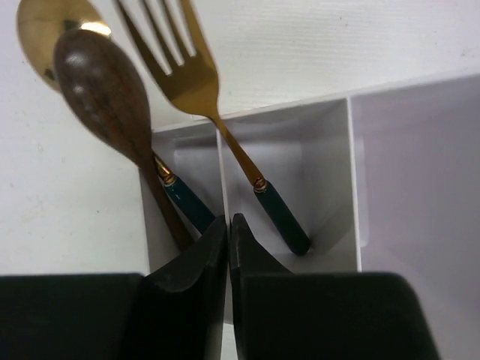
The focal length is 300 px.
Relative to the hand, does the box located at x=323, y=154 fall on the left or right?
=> right
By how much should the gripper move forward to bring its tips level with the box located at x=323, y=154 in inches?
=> 1.9
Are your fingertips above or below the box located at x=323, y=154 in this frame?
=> below
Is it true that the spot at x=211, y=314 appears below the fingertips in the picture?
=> yes
